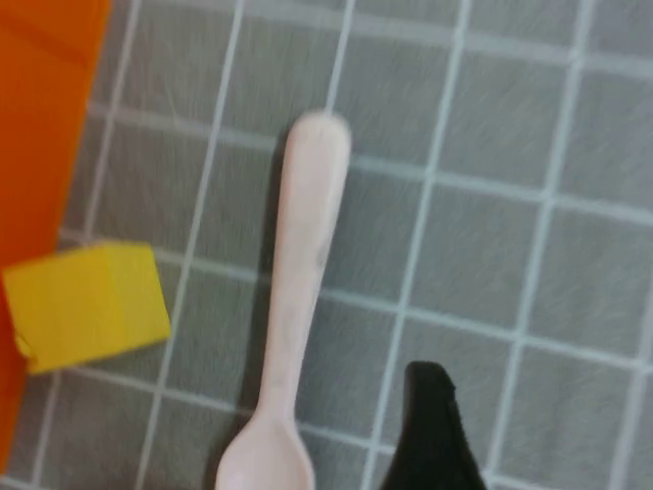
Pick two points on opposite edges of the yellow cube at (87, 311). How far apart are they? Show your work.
Physical span ≈ 3.4 cm
Edge pixels: (73, 249), (99, 358)
Span in pixels = sqrt((99 - 73)^2 + (358 - 249)^2) = 112 px
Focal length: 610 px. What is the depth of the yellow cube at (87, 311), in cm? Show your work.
Distance = focal length * physical span / span in pixels = 610 * 3.4 / 112 = 18.5 cm
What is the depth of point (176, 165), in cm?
22.2
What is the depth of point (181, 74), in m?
0.222
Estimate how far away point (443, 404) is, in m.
0.093
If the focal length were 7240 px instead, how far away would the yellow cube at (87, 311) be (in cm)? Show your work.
Distance = focal length * physical span / span in pixels = 7240 * 3.4 / 112 = 219.8 cm
